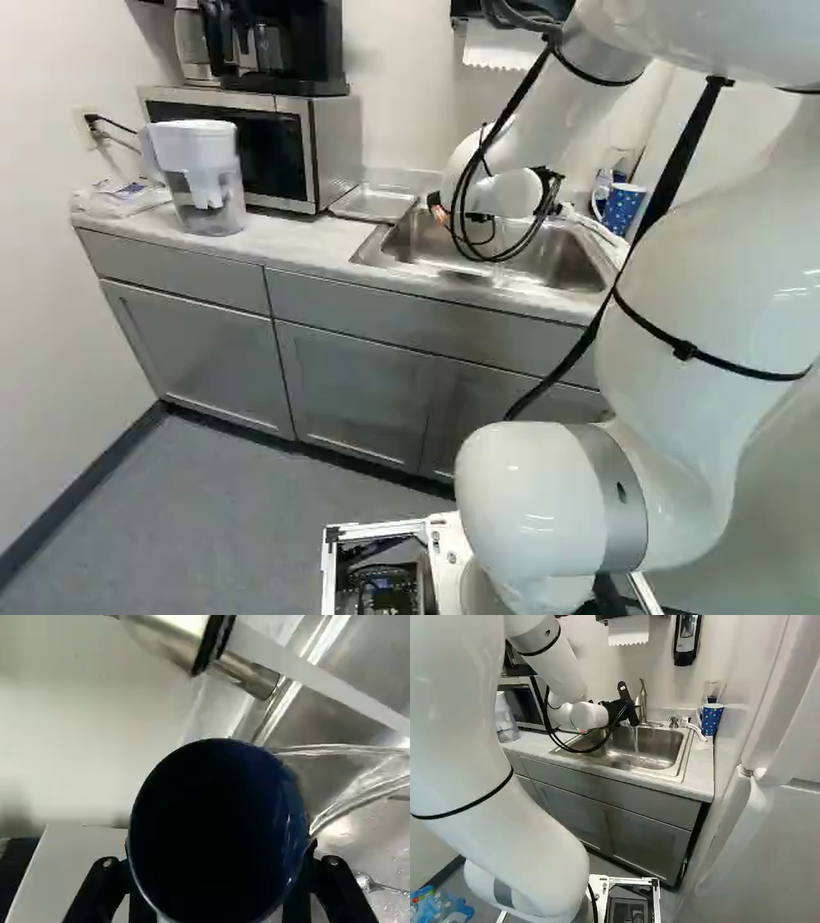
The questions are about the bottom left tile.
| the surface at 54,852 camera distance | 465 millimeters. |
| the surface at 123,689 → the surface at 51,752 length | 221 millimeters. |
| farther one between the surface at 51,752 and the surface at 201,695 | The surface at 51,752. |
